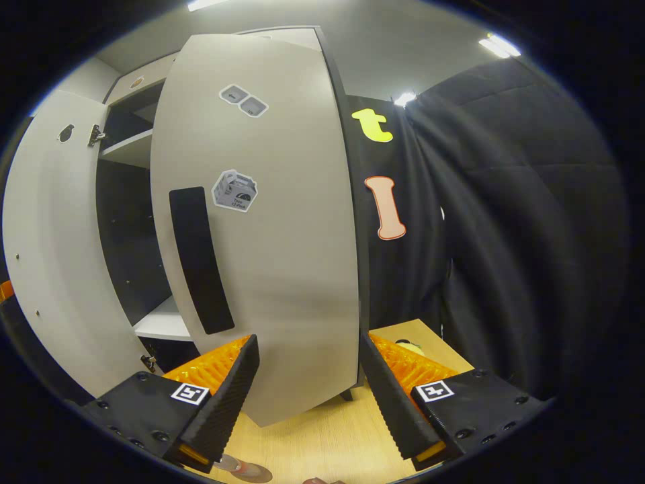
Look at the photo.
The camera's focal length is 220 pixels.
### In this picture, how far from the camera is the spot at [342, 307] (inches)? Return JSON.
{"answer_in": 12.3}

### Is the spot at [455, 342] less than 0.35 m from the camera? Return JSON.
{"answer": false}

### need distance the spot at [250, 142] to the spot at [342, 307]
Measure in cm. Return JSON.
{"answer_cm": 28.7}

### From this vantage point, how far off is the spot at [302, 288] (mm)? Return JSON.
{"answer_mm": 275}

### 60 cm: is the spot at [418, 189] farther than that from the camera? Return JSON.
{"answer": true}

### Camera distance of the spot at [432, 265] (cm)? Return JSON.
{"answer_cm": 94.2}

